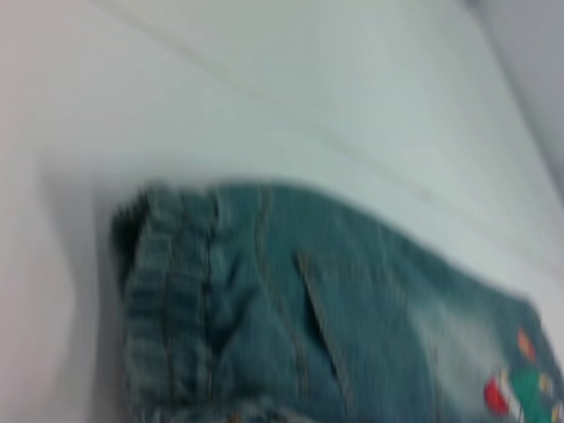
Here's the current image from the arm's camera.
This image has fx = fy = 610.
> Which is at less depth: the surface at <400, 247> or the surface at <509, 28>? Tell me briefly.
That's the surface at <400, 247>.
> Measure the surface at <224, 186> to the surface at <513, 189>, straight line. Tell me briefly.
That's roughly 59.1 centimeters.
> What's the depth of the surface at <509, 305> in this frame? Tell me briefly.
It's roughly 59.2 centimeters from the lens.
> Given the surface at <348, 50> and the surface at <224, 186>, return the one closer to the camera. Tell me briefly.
Going with the surface at <224, 186>.
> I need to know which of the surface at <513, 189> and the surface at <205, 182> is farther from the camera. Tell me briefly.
The surface at <513, 189>.
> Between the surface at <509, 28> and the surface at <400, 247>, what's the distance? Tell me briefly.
I get 79.8 centimeters.
